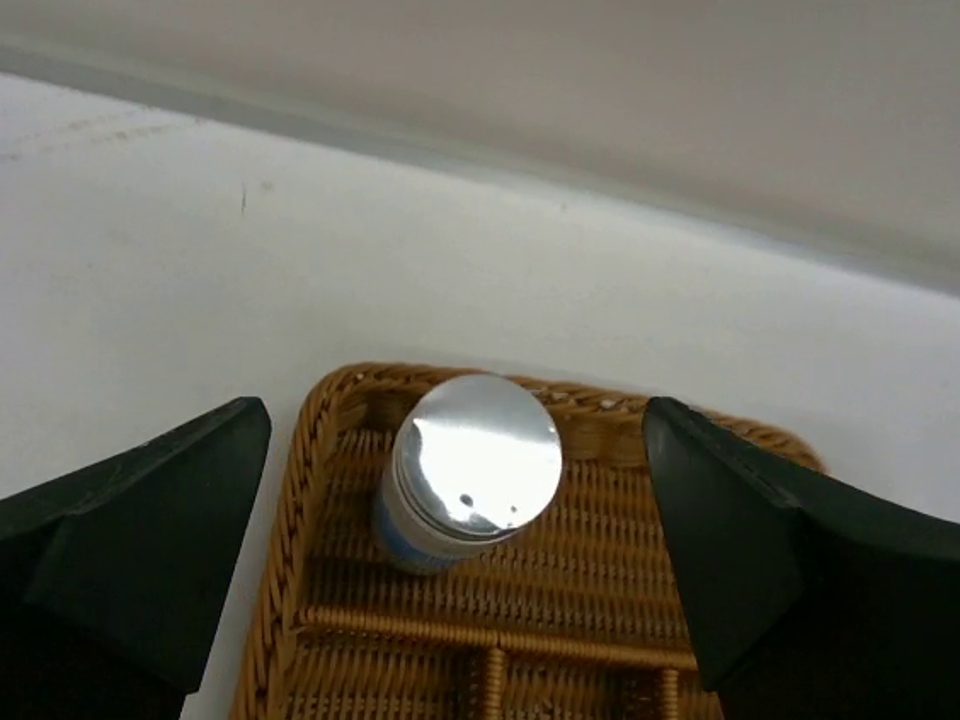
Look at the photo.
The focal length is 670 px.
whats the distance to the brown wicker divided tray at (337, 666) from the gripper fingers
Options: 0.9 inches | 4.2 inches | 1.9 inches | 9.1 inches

9.1 inches

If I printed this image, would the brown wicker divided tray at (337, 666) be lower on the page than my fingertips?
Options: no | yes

yes

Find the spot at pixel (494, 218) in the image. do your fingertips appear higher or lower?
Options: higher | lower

lower

